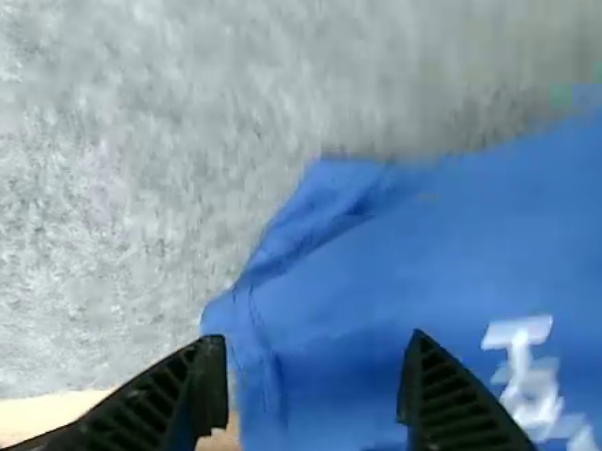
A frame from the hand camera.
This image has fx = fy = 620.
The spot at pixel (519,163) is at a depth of 6.8 inches.
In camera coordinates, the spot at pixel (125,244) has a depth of 7.7 inches.
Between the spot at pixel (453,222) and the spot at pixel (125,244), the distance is 3.9 inches.
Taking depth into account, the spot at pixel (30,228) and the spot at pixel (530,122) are 6.0 inches apart.
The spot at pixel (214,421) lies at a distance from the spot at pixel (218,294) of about 3.4 inches.
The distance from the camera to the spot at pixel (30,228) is 7.6 inches.
